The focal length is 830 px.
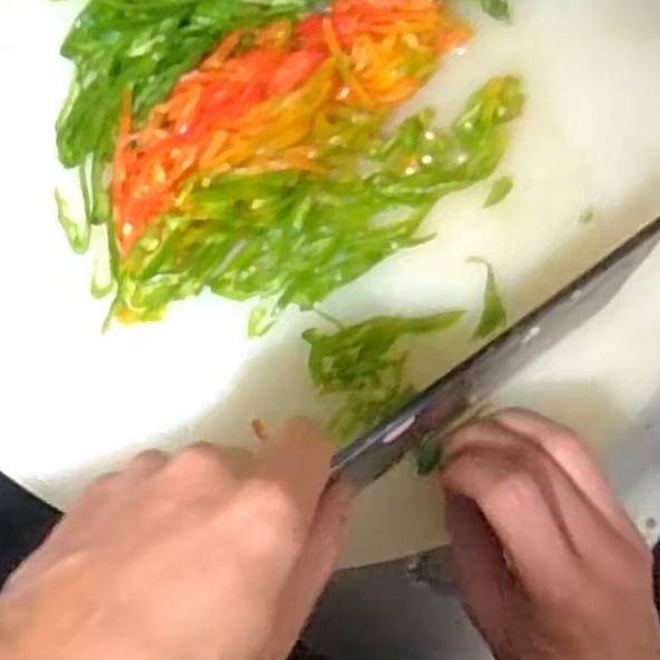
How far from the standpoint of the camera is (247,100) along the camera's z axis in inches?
13.80

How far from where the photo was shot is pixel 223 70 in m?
0.355

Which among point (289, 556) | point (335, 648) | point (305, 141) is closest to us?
point (289, 556)

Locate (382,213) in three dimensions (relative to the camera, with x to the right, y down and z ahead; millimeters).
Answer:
(23, -53, 377)

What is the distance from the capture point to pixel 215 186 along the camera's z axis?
352 mm

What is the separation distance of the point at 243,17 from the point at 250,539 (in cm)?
23.1

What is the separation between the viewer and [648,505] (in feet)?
1.751

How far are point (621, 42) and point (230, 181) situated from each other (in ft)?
0.630

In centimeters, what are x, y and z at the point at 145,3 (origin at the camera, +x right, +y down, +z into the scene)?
(-8.1, -14.2, 34.9)

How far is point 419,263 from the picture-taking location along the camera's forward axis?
1.269 feet

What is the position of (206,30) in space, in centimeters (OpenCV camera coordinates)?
(-5.4, -13.0, 35.2)

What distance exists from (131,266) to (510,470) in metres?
0.181

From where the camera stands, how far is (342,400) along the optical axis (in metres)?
0.378

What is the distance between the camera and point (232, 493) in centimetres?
23.8

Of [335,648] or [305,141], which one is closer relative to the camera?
[305,141]

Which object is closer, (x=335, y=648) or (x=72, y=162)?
(x=72, y=162)

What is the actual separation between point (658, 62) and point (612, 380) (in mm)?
147

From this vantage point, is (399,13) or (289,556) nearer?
(289,556)

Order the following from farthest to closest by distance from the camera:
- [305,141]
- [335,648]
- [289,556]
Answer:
[335,648]
[305,141]
[289,556]

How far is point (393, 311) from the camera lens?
38.4cm

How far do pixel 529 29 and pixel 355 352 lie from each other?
16.7 cm

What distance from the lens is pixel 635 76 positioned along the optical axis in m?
0.394

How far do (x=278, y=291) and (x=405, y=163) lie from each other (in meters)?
0.082
